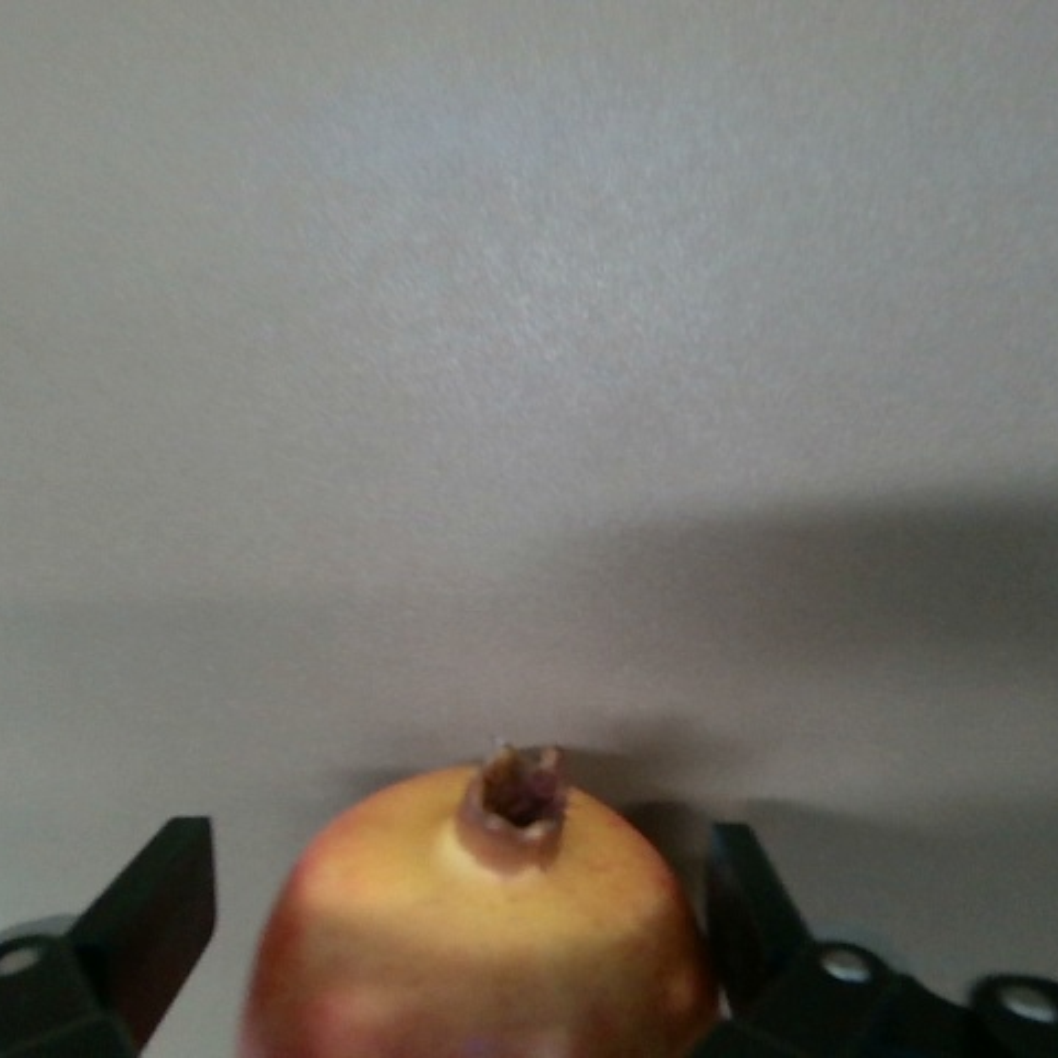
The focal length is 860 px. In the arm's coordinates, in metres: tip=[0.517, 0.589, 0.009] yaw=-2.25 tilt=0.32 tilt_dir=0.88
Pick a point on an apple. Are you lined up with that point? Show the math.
Apple: at (486, 937)
Where the gripper would land: (467, 842)
Error right in the picture ≈ 0.019 m
Error up in the picture ≈ 0.008 m (measured in the arm's xy plane; from this camera angle, the point appears below the landing spot)
Picture right, in the arm's axes = (cos(yaw), sin(yaw)) = (cos(-2.25), sin(-2.25)) = (-0.628, -0.778)
Picture up, in the arm's axes = (-sin(yaw), cos(yaw)) = (0.778, -0.628)
Move = error right × picture right + error up × picture up = 0.019 × (-0.628, -0.778) + 0.008 × (0.778, -0.628) = (-0.006, -0.020) m
Goal = tip + move = (0.517, 0.589) + (-0.006, -0.020) = (0.511, 0.569) m
Length of the move = √((-0.006)² + (-0.020)²) = 0.021 m
Lined up (within 0.02 m)? 0.021 ≥ 0.02, so no
